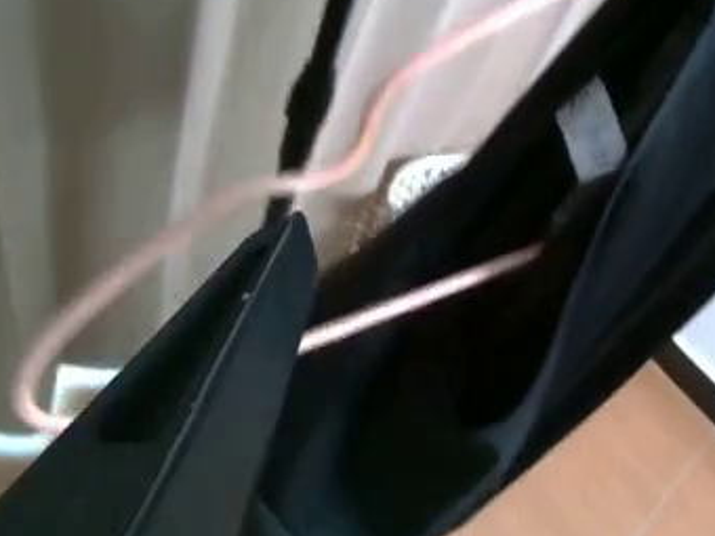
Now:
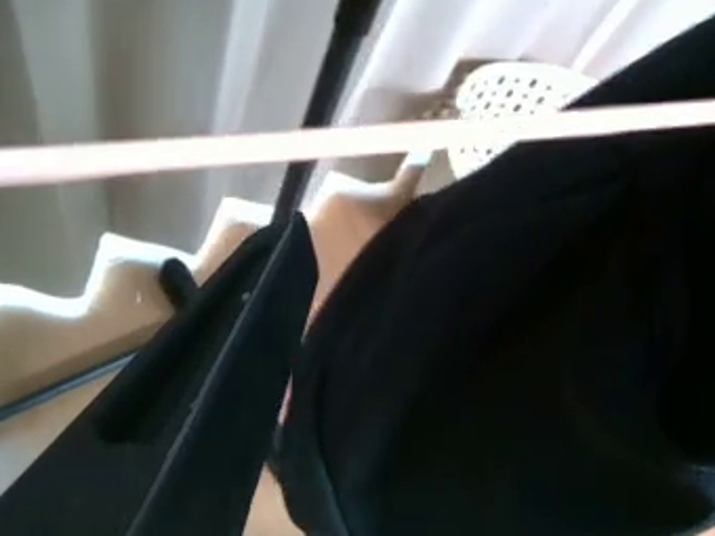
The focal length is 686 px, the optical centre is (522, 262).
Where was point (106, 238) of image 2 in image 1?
[63, 371]
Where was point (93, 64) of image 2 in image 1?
[53, 211]
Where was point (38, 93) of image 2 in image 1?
[4, 244]
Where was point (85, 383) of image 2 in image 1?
hidden
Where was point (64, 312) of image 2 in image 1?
[27, 449]
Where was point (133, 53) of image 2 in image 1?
[89, 197]
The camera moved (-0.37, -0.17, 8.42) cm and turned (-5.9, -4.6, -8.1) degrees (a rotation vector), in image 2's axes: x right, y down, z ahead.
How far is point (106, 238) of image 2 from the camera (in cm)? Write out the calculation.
In image 1: (63, 371)
Lens distortion: small
Corrected for the turn = (63, 371) rotated by (5.9, 4.6, 8.1) degrees = (136, 238)
Parallax in x = 136 - 106 = 30 px
Pixels from centre = 136 - 522 = -386 px
Depth = (focal length * move right - pixels from centre * move ahead) / parallax = (686 * (-0.37) - (-386) * 8.42) / 30 = (-253.82 - (-3250.12)) / 30 = 2996.3 / 30 = 99.9 cm
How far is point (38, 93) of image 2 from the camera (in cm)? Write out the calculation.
In image 1: (4, 244)
Lens distortion: small
Corrected for the turn = (4, 244) rotated by (5.9, 4.6, 8.1) degrees = (92, 110)
Parallax in x = 92 - 38 = 54 px
Pixels from centre = 92 - 522 = -430 px
Depth = (focal length * move right - pixels from centre * move ahead) / parallax = (686 * (-0.37) - (-430) * 8.42) / 54 = (-253.82 - (-3620.6)) / 54 = 3366.78 / 54 = 62.3 cm
